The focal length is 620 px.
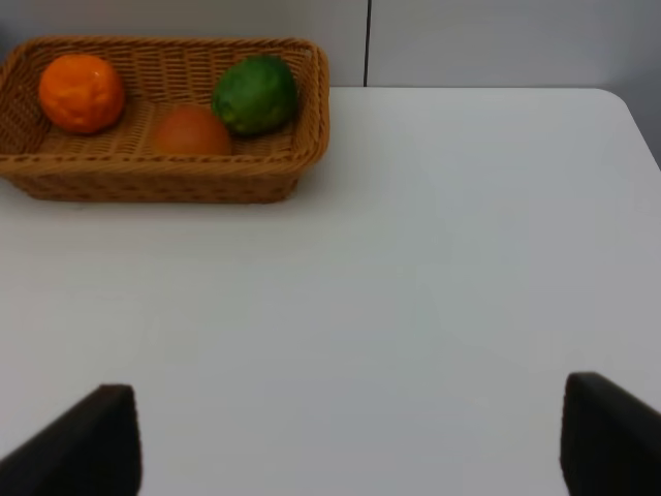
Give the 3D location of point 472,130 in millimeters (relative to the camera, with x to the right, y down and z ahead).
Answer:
(154, -130, 667)

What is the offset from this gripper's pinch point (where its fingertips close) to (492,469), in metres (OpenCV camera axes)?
(0.099, 0.107, 0.277)

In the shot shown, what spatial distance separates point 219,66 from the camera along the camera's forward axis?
650mm

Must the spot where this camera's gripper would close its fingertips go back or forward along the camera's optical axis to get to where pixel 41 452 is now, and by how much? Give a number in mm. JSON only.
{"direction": "back", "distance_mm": 27}

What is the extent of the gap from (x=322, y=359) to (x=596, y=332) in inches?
8.20

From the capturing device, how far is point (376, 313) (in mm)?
486

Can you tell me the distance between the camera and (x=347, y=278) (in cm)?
51.2

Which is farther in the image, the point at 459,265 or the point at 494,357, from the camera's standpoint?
the point at 459,265

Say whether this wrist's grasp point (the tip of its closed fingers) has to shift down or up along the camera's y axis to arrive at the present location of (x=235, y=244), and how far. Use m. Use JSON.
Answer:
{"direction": "up", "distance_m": 0.038}

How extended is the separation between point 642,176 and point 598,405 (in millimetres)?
574

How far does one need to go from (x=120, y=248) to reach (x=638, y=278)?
434 millimetres

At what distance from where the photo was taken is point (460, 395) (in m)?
0.43

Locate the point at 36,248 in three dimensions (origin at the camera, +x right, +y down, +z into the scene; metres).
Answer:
(-0.248, -0.003, 0.535)

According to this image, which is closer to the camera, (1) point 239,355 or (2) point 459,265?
(1) point 239,355

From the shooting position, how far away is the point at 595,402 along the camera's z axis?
11.1 centimetres

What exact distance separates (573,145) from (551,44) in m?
0.12

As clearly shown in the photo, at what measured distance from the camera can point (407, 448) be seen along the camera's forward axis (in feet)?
1.33

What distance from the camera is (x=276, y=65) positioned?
23.88 inches

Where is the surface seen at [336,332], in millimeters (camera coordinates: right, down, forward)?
(6, 61, 473)

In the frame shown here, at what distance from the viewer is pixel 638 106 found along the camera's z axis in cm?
74.7

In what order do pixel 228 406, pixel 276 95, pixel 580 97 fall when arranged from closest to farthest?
pixel 228 406 → pixel 276 95 → pixel 580 97

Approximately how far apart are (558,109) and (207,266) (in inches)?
17.02

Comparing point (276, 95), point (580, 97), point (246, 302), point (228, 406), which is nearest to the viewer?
point (228, 406)

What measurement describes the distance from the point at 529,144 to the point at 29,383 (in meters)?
0.51

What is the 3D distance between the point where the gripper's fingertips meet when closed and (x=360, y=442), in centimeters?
30.5

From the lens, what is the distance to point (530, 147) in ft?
2.11
